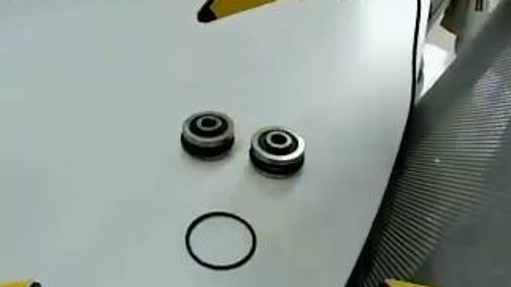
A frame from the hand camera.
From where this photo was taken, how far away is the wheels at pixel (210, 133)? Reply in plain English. The distance between the lens and the wheels at pixel (210, 133) is 10.3 inches.
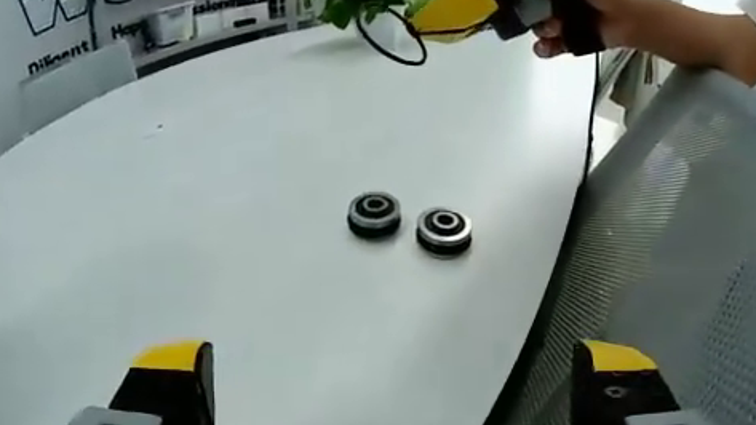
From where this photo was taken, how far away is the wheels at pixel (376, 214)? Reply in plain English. The distance between the lens and the wheels at pixel (376, 214) is 10.3 inches.
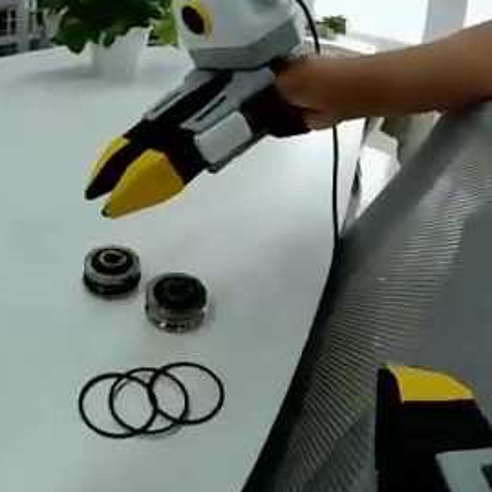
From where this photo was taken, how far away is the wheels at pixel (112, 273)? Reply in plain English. The distance between the lens and the wheels at pixel (112, 273) is 10.5 inches.
